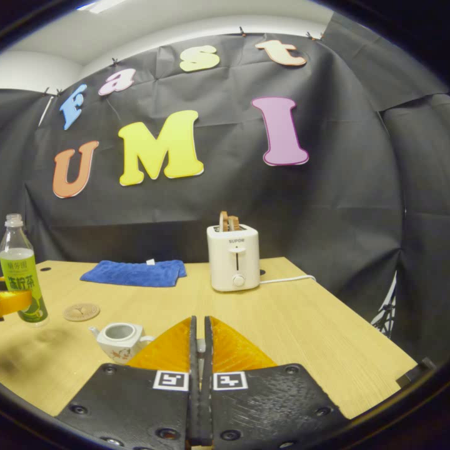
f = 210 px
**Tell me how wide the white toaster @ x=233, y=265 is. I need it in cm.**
The estimated width of the white toaster @ x=233, y=265 is 12.4 cm.

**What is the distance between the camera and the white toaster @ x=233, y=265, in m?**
The estimated depth of the white toaster @ x=233, y=265 from the camera is 0.488 m.

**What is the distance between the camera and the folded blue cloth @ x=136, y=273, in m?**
Seen from the camera, the folded blue cloth @ x=136, y=273 lies at a depth of 0.652 m.

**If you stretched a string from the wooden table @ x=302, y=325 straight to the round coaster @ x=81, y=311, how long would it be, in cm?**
As the crow flies, the wooden table @ x=302, y=325 to the round coaster @ x=81, y=311 is 46.8 cm.

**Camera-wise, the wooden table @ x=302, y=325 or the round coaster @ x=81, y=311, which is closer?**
Comparing how far the wooden table @ x=302, y=325 and the round coaster @ x=81, y=311 are from the camera, the nearer is the wooden table.

